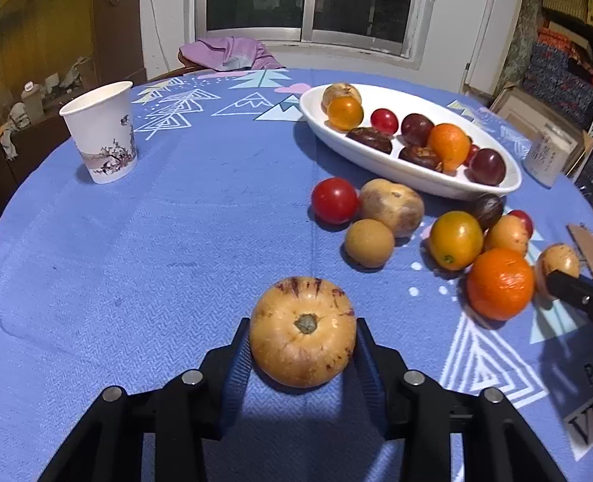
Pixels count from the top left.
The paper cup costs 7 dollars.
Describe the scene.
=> A black gripper is positioned around a round, pale orange fruit or vegetable with a greenish stem scar. Beyond it are more round produce, an oval dish holding several pieces, and a paper cup. A window and a piece of purple-pink fabric are visible in the background.
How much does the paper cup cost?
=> 7 dollars
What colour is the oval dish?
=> The oval dish is white.
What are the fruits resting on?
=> A table with a patterned cloth
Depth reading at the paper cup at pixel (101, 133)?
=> 17.8 cm
